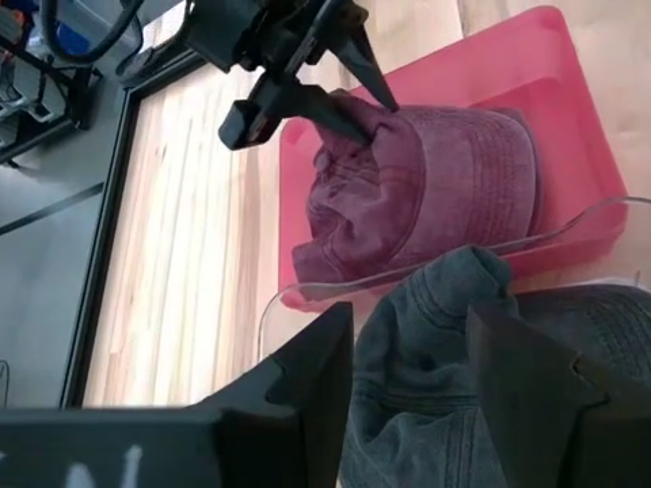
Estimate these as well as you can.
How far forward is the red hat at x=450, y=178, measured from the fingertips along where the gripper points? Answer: 210 mm
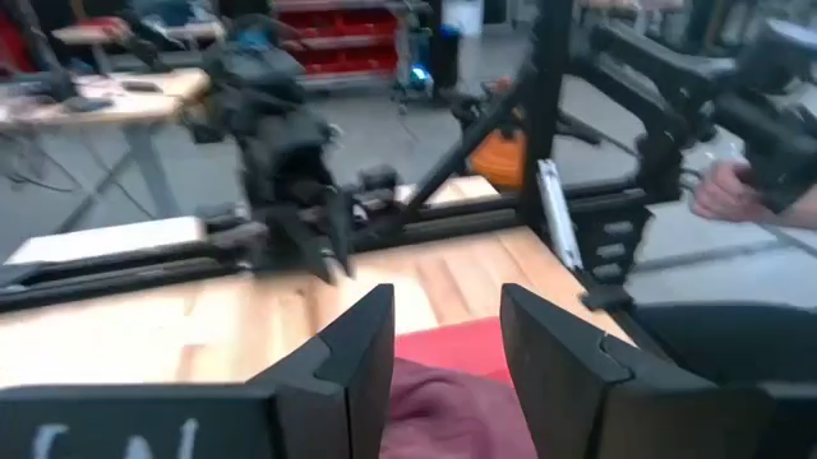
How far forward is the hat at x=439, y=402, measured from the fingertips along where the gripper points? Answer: 127 mm
